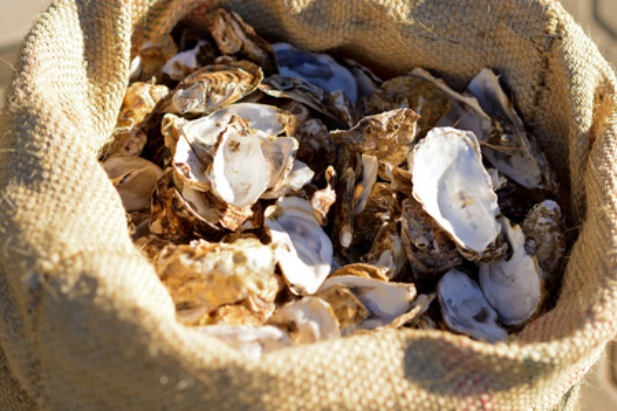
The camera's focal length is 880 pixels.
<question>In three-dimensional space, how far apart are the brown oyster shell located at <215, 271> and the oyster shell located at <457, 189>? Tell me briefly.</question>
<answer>~189 millimetres</answer>
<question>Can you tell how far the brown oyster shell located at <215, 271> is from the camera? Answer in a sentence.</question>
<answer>I'd say 549 millimetres.</answer>
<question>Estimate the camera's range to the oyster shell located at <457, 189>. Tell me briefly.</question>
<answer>628 millimetres or so.</answer>
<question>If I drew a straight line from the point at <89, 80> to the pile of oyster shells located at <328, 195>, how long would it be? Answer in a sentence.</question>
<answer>It's about 189 millimetres.</answer>
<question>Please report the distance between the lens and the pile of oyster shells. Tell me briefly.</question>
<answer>About 621 millimetres.</answer>
